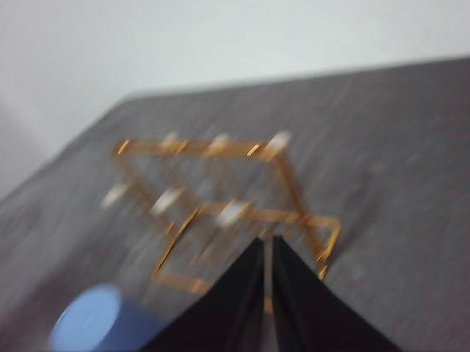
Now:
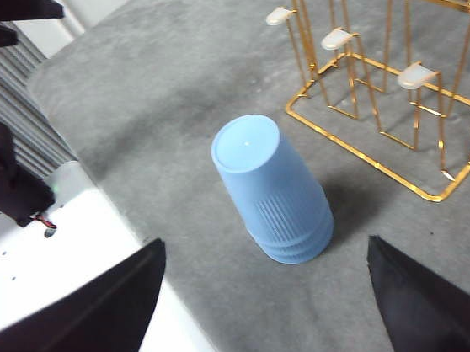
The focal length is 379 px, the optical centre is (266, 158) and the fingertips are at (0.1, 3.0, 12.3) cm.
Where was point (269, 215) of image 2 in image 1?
out of view
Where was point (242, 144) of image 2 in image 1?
[83, 324]
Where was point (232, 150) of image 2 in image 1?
[74, 333]
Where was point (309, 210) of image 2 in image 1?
out of view
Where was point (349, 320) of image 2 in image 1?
out of view
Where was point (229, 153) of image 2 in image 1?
[72, 337]
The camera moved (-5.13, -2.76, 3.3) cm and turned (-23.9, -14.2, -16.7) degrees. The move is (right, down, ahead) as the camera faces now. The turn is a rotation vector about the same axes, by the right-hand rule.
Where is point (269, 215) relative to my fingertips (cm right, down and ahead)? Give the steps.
Same point in image 1: out of view, so can't triangulate
Depth ≈ 32.0 cm
Right of the camera = (x − centre x) × depth / focal length = (269 − 266) × 32.0 / 379 = 0.3 cm
Down from the camera = (y − centre y) × depth / focal length = (215 − 158) × 32.0 / 379 = 4.8 cm
Offset = (right, down, depth) − fingertips = (0.3, 4.8, 32.0) − (0.1, 3.0, 12.3) = (0.2, 1.8, 19.7) cm
Between the fingers? no
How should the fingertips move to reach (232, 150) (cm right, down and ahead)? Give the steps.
Same point in image 1: (74, 333)
Lens distortion: small
Without the rotation = (74, 333) rotated by (23.9, 14.2, 16.7) degrees = (175, 119)
Parallax in x = 175 − 232 = -57 px
Pixels from centre = 175 − 266 = -91 px
Depth = (focal length × move right − pixels from centre × move ahead) / parallax = (379 × (-5.13) − (-91) × 3.3) / (-57) = (-1944.27 − (-300.3)) / (-57) = -1643.97 / (-57) = 28.8 cm
Right of the camera = (x − centre x) × depth / focal length = (232 − 266) × 28.8 / 379 = -2.6 cm
Down from the camera = (y − centre y) × depth / focal length = (150 − 158) × 28.8 / 379 = -0.6 cm
Offset = (right, down, depth) − fingertips = (-2.6, -0.6, 28.8) − (0.1, 3.0, 12.3) = (-2.7, -3.6, 16.5) cm
Between the fingers? no
